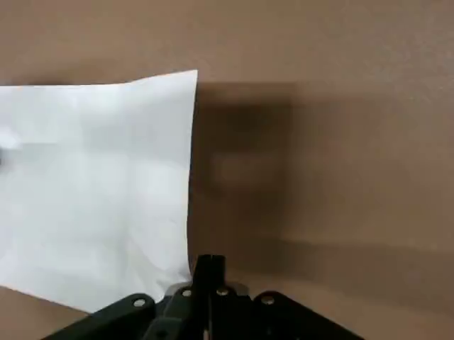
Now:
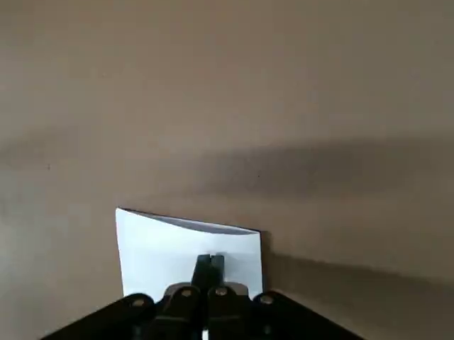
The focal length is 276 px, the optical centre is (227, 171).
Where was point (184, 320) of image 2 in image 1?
on the gripper
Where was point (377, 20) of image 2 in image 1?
out of view
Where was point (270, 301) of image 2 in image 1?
on the gripper
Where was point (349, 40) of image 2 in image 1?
out of view
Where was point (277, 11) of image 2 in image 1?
out of view
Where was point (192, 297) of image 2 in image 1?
on the gripper
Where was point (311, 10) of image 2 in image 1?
out of view
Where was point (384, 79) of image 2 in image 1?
out of view
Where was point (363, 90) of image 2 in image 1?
out of view
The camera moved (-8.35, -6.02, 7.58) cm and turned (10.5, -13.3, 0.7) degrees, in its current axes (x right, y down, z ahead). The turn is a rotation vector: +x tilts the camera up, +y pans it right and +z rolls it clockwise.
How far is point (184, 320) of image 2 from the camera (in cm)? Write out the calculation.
Same point in image 1: it moves with the camera, so can't triangulate
Estimated depth ≈ 8.9 cm
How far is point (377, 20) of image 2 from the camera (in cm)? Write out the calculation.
Same point in image 1: out of view, so can't triangulate
Estimated depth ≈ 11.8 cm
